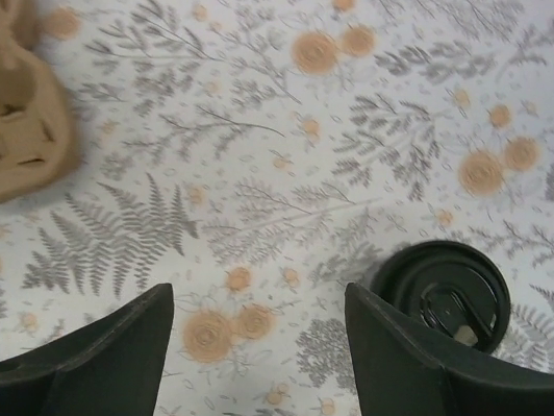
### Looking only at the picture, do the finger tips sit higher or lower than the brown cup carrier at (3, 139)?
lower

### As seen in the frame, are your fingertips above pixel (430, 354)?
yes

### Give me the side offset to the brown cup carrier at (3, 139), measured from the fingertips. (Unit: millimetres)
210 mm left

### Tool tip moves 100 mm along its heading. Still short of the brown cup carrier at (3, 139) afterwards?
yes

